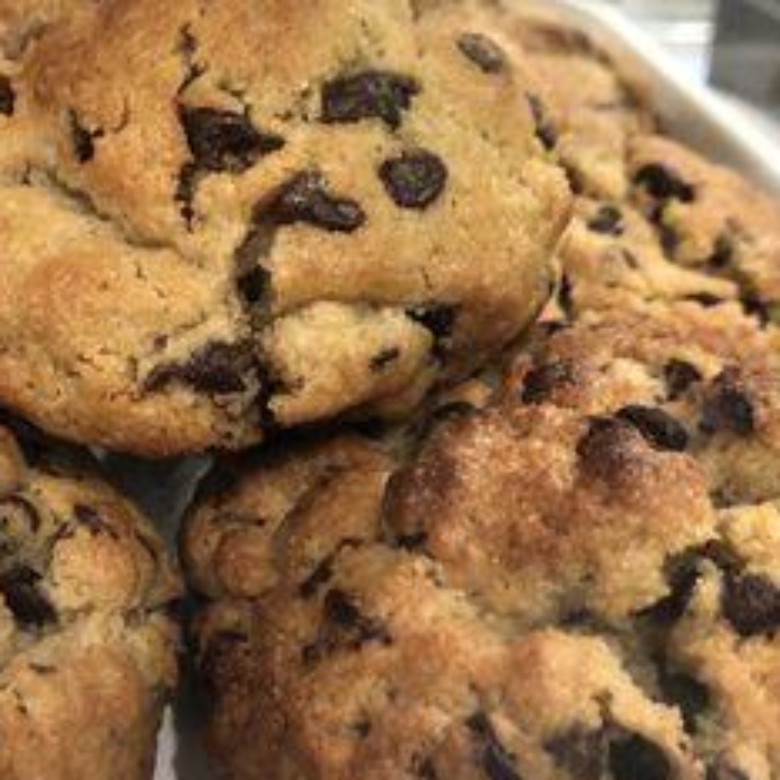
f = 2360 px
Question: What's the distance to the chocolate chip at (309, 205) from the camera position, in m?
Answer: Looks like 0.311 m.

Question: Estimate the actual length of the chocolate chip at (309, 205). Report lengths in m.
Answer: It comes to about 0.013 m.

